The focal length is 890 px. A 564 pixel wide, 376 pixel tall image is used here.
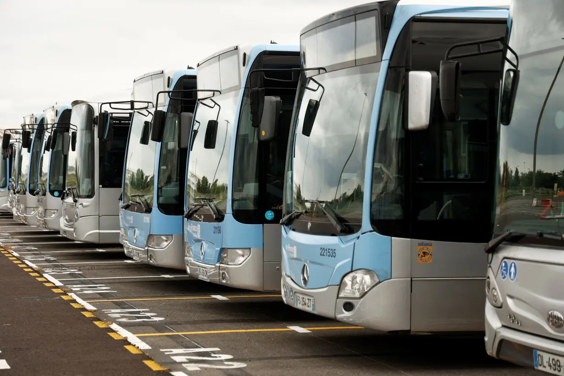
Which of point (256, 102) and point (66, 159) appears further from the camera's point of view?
point (66, 159)

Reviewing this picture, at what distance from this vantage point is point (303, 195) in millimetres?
8492

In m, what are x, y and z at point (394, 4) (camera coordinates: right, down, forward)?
(0.96, -1.57, 7.62)

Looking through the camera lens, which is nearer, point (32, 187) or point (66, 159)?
point (66, 159)

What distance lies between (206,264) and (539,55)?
619 cm

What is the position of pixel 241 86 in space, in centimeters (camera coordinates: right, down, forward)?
(-49, -124, 1090)

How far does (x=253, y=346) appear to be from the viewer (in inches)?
352

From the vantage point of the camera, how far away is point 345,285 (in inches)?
301

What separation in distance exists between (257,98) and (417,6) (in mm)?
2362

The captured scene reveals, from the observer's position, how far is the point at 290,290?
8617 mm

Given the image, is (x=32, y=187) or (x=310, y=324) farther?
(x=32, y=187)

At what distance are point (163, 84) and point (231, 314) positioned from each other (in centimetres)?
473

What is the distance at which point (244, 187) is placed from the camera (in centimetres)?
1077

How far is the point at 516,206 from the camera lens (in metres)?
6.09

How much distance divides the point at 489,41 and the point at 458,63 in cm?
27

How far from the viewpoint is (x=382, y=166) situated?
7.50 m

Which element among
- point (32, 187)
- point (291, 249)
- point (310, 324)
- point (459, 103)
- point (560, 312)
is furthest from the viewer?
point (32, 187)

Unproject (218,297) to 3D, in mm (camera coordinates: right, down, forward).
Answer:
(-927, 1602, 13047)

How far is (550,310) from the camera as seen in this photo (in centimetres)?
551

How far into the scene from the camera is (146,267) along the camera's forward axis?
17734 mm

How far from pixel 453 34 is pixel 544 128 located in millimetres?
2026

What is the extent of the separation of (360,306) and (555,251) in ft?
7.56

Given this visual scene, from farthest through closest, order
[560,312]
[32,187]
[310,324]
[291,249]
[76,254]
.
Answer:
[32,187]
[76,254]
[310,324]
[291,249]
[560,312]
